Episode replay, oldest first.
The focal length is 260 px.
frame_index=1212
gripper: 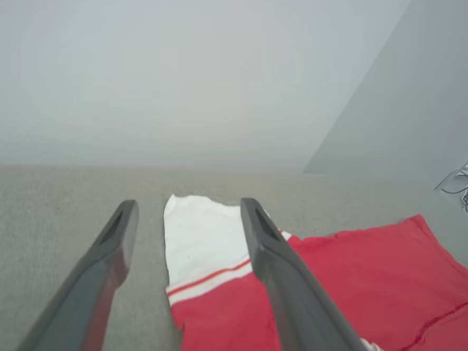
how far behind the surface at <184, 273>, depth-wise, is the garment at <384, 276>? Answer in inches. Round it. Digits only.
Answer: 4
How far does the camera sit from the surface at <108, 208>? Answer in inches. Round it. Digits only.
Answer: 11
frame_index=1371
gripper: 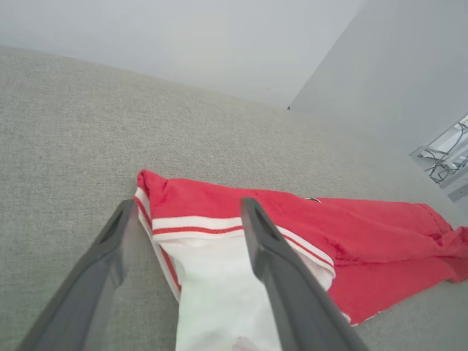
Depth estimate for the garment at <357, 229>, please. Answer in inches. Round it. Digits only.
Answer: 11
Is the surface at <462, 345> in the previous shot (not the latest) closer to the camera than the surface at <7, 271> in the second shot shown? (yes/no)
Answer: no
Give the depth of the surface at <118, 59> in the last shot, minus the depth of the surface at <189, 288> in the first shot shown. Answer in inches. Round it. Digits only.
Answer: 10
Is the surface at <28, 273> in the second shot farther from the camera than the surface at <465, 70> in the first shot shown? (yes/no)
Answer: no
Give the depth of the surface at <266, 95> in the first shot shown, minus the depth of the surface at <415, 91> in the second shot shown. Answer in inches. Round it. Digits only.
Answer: -12
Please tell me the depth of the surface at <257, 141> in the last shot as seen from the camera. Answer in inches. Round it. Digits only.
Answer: 14
